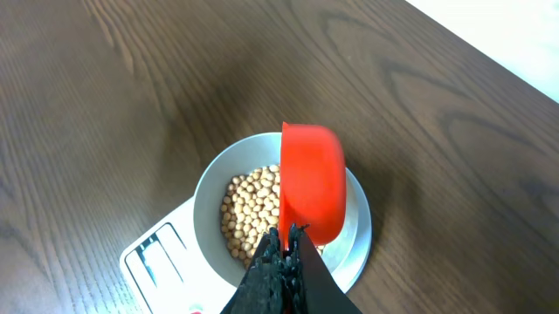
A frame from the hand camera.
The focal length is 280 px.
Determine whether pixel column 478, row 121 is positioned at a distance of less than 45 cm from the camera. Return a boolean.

true

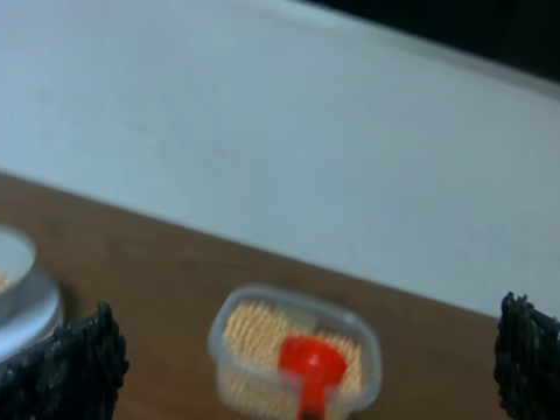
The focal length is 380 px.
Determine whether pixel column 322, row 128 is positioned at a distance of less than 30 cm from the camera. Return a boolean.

false

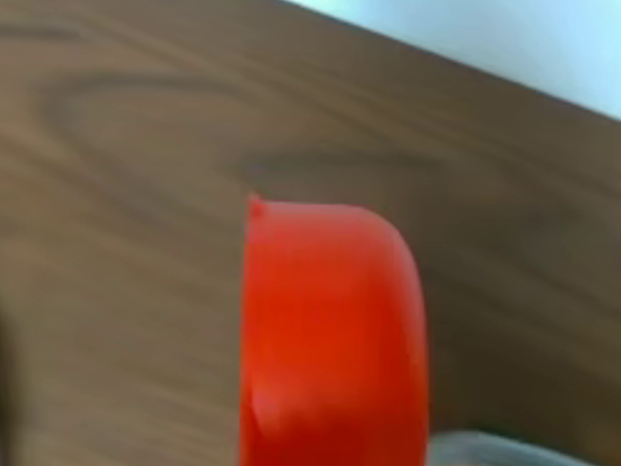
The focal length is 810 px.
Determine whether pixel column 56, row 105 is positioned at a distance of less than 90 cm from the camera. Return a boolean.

true

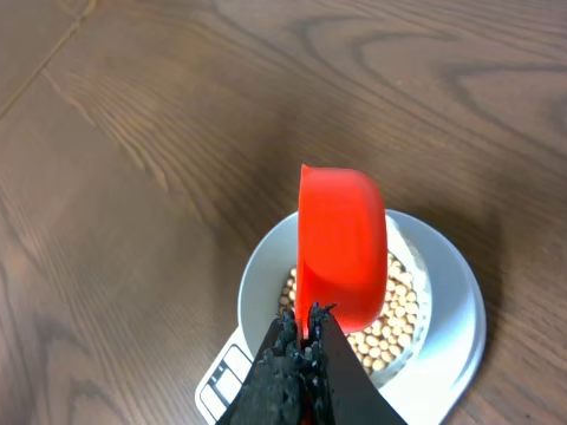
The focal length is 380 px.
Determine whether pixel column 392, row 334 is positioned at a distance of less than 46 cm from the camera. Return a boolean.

true

